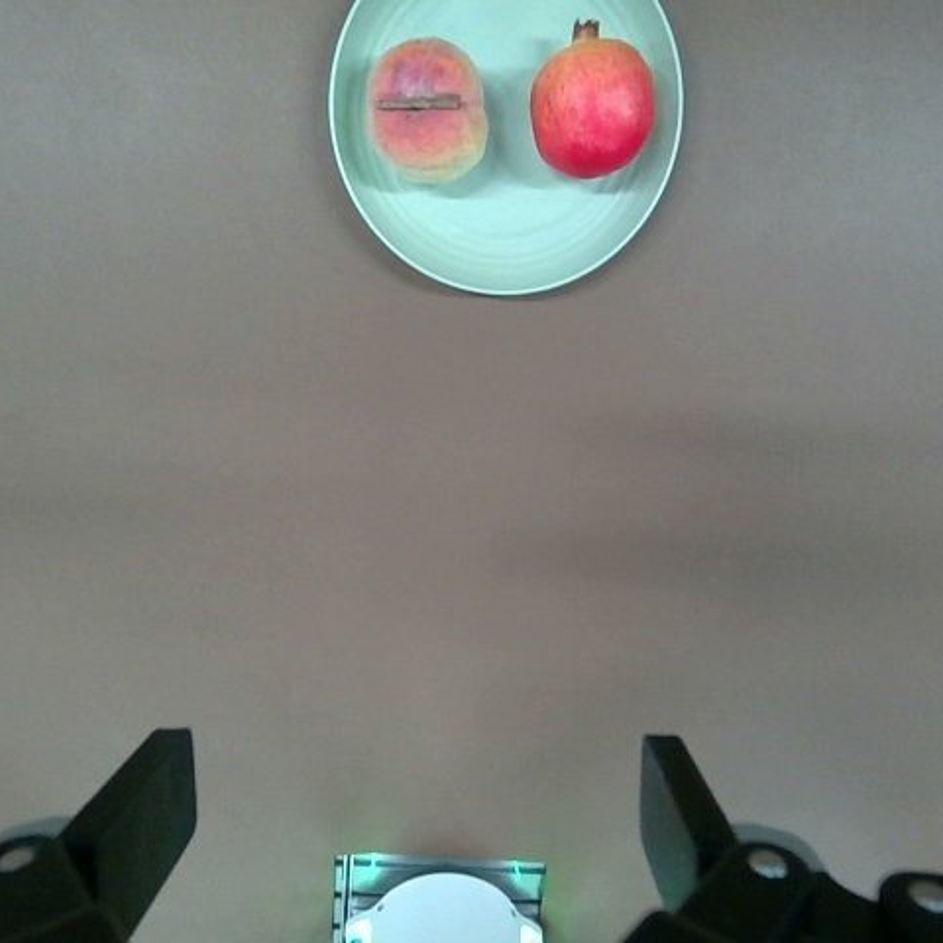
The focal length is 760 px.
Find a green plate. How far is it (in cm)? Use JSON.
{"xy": [519, 226], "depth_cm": 52.5}
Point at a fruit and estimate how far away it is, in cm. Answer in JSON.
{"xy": [594, 99], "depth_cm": 44.3}
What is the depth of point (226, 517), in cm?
58.7
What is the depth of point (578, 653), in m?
0.631
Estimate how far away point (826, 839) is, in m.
0.698
